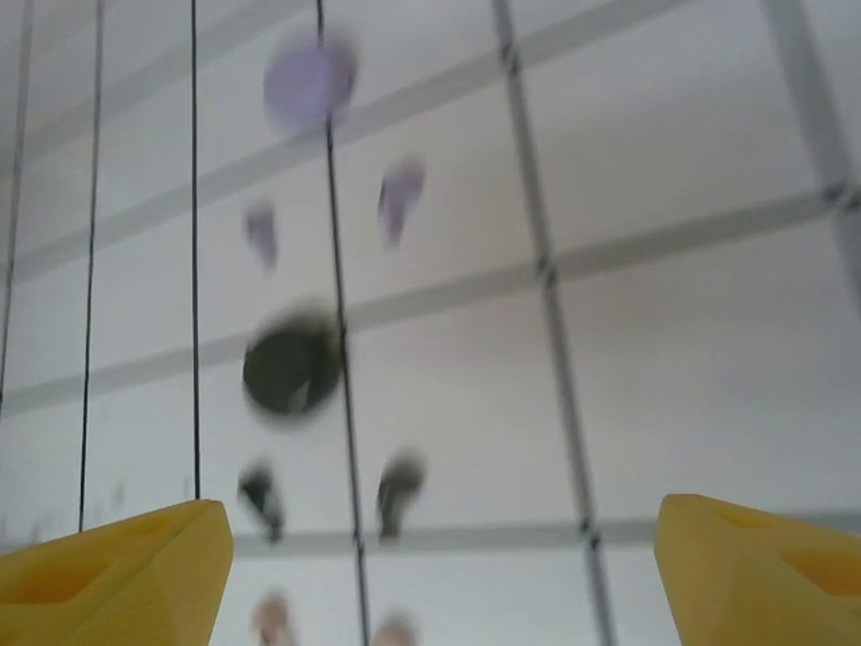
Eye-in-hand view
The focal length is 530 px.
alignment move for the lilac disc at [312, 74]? Left by 6.1 cm and up by 6.8 cm
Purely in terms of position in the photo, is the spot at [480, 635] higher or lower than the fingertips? Lower
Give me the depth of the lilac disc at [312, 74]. Approx. 26.2 cm
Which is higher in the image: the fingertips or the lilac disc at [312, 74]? The lilac disc at [312, 74]
